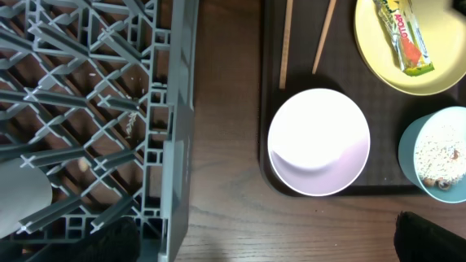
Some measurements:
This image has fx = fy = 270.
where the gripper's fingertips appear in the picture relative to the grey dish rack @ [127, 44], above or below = Below
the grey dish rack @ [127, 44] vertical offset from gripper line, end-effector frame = Up 4.1 cm
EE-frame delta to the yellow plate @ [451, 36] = Right 26.2 cm, up 3.7 cm, forward 31.7 cm
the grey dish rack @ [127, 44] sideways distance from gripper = Left 12.7 cm
